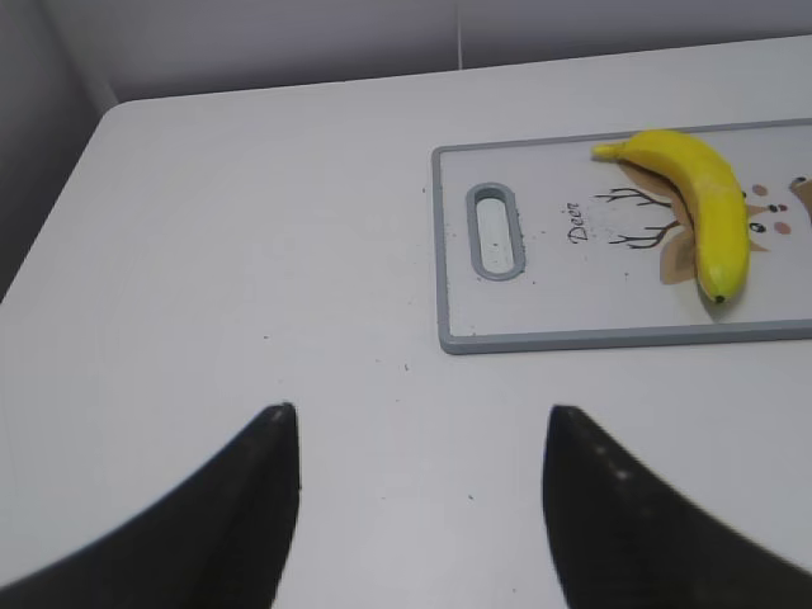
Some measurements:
Is the robot's tool lined up with the cutting board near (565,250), allowing 2 inches of error?
[1] Yes
[2] No
2
The gripper must shift which way to line up with the banana, left or right?
[1] left
[2] right
2
Still short of the cutting board after the jaws advance 30 inches straight ahead?
[1] Yes
[2] No
2
Determine the axial distance between the fingertips and the banana.
[1] 9.5 inches
[2] 13.9 inches
2
